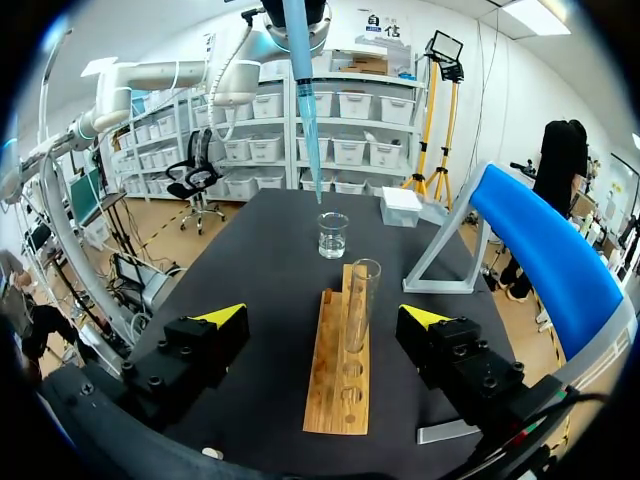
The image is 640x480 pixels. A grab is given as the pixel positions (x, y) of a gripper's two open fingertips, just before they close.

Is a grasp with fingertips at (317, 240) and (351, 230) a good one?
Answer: Yes

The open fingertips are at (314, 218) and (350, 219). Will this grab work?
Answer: No

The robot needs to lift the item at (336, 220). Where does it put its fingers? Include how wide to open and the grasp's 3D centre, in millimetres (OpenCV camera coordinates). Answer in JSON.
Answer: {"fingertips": [[312, 231], [351, 232]], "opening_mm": 83, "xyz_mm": [17, -4, 448]}

